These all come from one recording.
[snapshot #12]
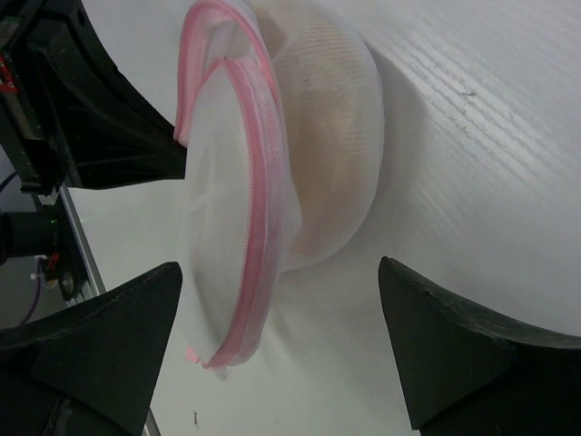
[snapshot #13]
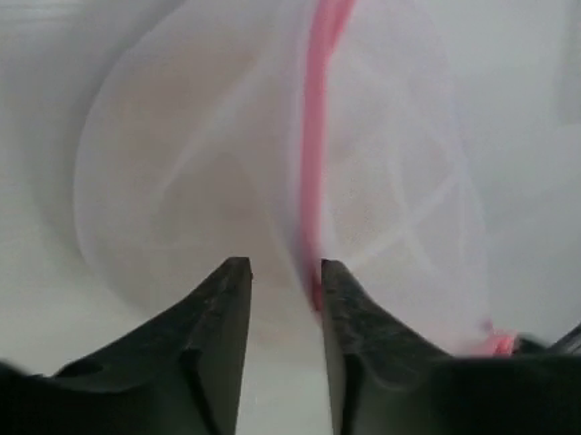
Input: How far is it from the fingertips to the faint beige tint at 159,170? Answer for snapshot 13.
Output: 0.116 m
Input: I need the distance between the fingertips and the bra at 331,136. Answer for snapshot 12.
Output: 0.070 m
